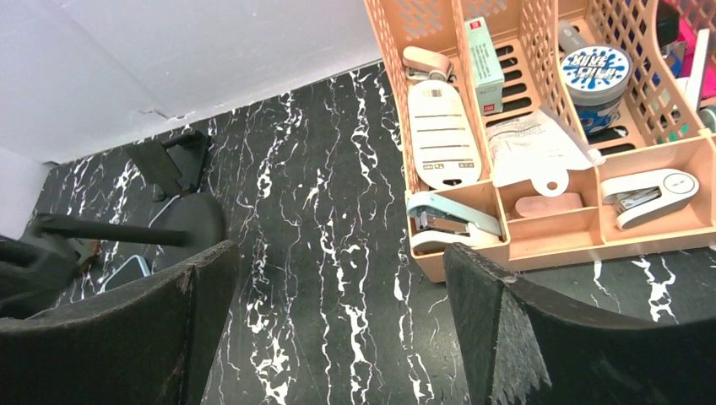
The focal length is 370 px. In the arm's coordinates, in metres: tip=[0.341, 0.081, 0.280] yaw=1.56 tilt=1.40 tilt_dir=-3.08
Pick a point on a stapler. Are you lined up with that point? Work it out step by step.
Stapler: at (648, 194)
Spot straight below the gripper: (447, 343)
Gap right in the image ≈ 0.197 m
Gap up in the image ≈ 0.104 m
Image right, in the arm's axes = (cos(yaw), sin(yaw)) = (cos(1.56), sin(1.56)) = (0.011, 1.000)
Image up, in the arm's axes = (-sin(yaw), cos(yaw)) = (-1.000, 0.011)
Move = gap right * image right + gap up * image up = 0.197 * (0.011, 1.000) + 0.104 * (-1.000, 0.011) = (-0.102, 0.198) m
Goal = tip + move = (0.341, 0.081) + (-0.102, 0.198) = (0.239, 0.279) m
Length of the move = sqrt((-0.102)^2 + 0.198^2) = 0.223 m
Lined up (within 0.02 m)? 0.223 >= 0.02, so no
